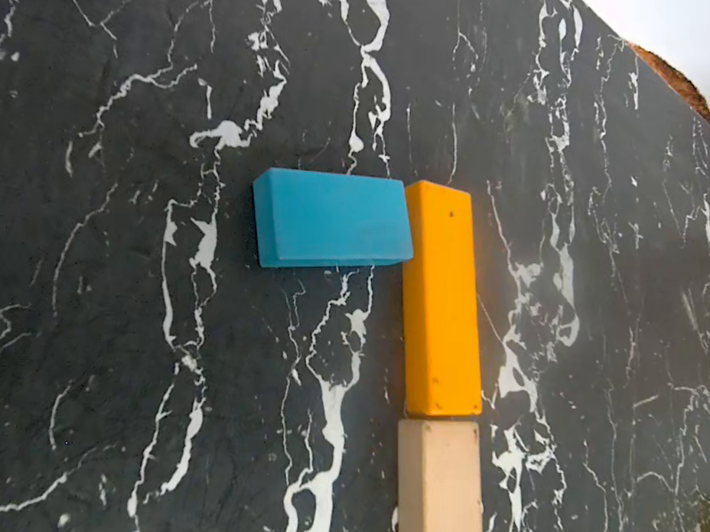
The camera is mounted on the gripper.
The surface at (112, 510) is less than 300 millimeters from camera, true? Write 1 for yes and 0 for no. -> 1
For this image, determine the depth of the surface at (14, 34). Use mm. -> around 144 millimeters
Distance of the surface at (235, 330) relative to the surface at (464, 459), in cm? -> around 10 centimeters
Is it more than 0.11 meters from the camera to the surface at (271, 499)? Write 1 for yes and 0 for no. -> 1
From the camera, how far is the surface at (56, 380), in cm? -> around 13 centimeters
